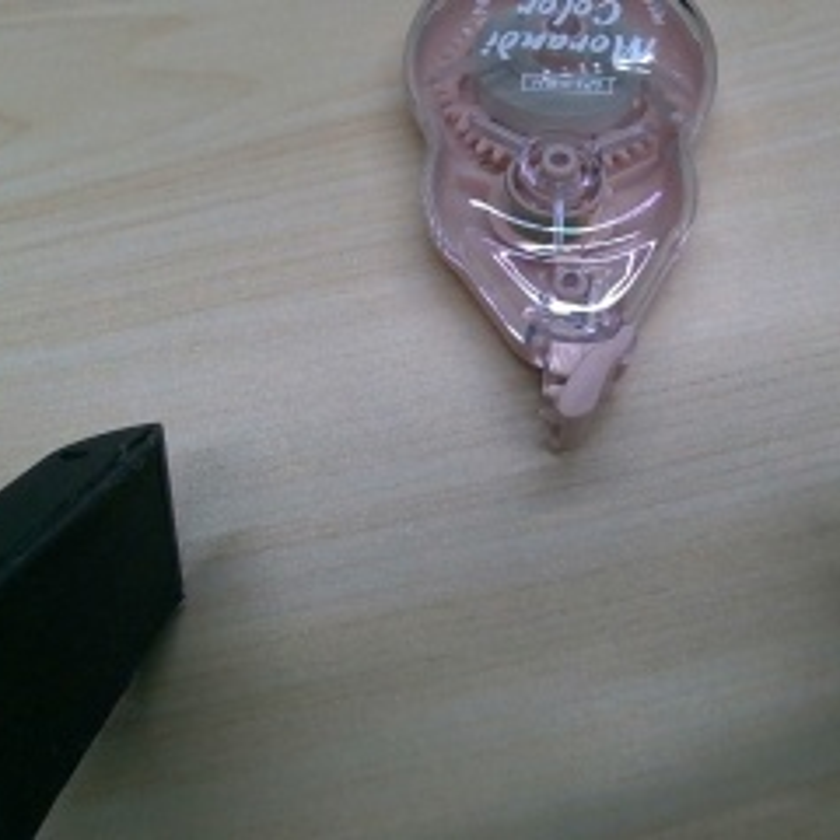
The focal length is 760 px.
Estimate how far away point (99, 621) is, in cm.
7.2
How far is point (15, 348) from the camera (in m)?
0.115
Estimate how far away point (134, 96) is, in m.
0.139
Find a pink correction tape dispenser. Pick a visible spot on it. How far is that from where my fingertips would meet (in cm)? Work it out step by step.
Where the fingertips would meet: pixel (530, 471), depth ≈ 11.4 cm
Pink correction tape dispenser: pixel (561, 85), depth ≈ 11.8 cm
Ahead = object depth − fingertip depth = 11.8 − 11.4 = 0.4 cm
Right of the fingertips ≈ 0.5 cm
Down from the fingertips ≈ -6.0 cm
Total distance = √(ahead² + right² + down²) = √(0.4² + 0.5² + (-6.0)²) = 6.0 cm
